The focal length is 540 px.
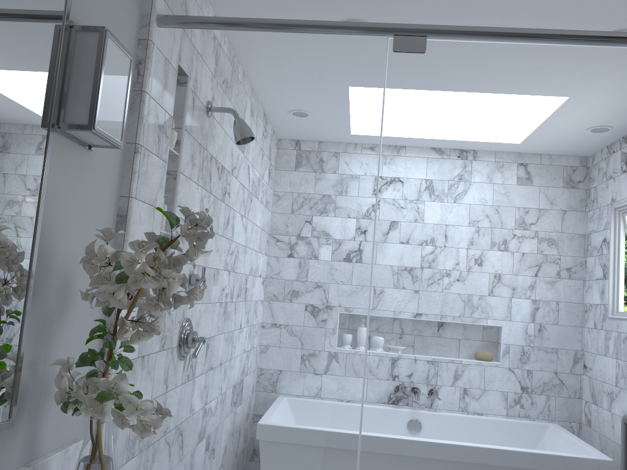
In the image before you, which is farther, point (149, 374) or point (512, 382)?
point (512, 382)

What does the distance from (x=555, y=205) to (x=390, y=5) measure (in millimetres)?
4717

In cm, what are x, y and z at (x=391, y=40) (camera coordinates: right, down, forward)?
(84, -210, 584)

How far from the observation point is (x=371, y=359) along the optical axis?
18.1 ft

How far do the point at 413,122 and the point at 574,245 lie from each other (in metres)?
2.32

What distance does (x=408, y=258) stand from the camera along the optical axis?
19.8ft

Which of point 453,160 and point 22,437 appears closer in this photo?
point 22,437

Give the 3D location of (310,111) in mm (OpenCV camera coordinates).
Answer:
(-33, -1489, 6552)

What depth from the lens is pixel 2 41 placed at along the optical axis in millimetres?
1015

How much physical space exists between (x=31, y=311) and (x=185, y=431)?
3.37 m

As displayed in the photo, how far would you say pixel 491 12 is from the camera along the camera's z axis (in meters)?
2.09

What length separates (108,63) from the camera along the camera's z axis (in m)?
1.30

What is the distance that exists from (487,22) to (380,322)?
4.05m

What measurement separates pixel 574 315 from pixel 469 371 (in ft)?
4.11

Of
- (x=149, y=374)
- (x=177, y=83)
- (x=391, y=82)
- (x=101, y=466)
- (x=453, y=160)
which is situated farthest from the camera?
(x=453, y=160)

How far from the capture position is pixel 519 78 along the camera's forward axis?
5709 millimetres

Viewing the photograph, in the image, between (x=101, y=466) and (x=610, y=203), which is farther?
(x=610, y=203)

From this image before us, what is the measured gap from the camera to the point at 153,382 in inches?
166

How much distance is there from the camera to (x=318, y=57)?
6.10 metres

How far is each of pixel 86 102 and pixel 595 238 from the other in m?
5.73

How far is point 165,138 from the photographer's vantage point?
531 centimetres

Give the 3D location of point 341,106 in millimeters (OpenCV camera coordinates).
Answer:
(336, -1513, 6405)

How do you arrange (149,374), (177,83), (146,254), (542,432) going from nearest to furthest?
(146,254), (149,374), (542,432), (177,83)
